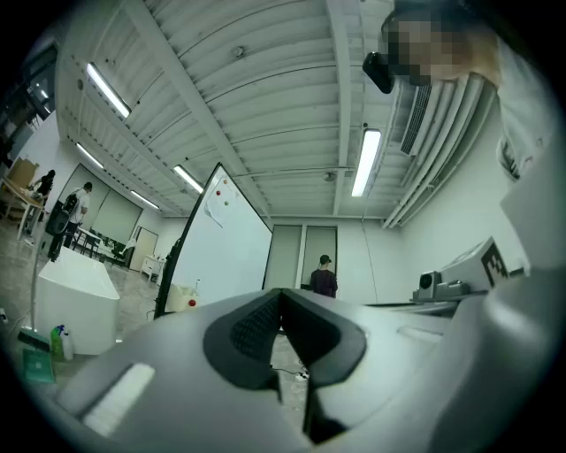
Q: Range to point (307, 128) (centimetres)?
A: 123.1 cm.
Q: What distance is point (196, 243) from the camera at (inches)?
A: 20.1 in.
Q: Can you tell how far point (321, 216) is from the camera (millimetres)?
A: 2538 mm.
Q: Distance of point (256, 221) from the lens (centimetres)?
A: 103.0 cm.
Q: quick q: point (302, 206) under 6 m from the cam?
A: Yep.
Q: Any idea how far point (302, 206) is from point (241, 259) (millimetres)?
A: 1954 mm.
